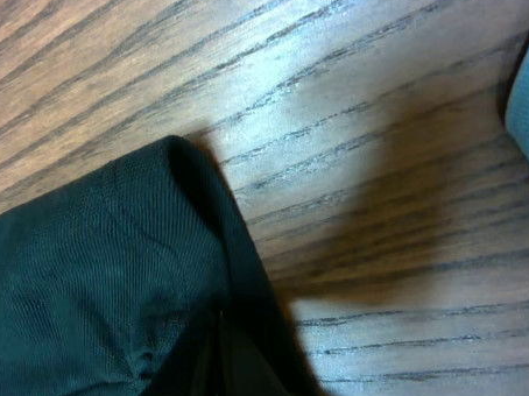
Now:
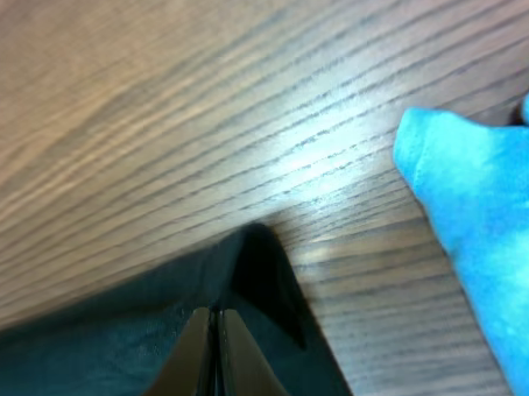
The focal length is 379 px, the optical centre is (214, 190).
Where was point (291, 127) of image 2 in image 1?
[268, 44]
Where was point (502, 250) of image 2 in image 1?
out of view
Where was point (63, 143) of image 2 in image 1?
out of view
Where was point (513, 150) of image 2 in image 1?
out of view
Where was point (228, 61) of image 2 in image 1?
out of view
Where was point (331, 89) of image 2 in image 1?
out of view
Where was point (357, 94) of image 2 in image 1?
out of view
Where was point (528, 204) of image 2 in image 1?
out of view
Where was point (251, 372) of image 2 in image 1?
on the gripper
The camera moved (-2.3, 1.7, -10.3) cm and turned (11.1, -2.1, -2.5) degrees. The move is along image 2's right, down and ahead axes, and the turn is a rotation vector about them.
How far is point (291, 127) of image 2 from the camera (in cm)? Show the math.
Match in image 1: (268, 44)
Lens distortion: small
With the camera's turn undone = (268, 44) rotated by (-11.1, 2.1, 2.5) degrees = (284, 125)
Parallax in x = 284 − 291 = -7 px, too small to triangulate
Estimated depth ≈ 19.5 cm
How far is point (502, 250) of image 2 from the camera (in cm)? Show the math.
Match in image 1: out of view, so can't triangulate
Estimated depth ≈ 14.7 cm
